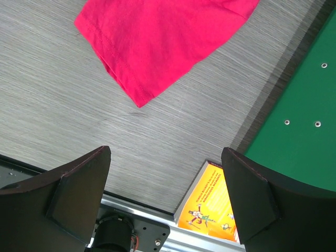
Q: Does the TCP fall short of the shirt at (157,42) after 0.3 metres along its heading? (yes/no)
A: No.
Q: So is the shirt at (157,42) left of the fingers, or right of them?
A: Left.
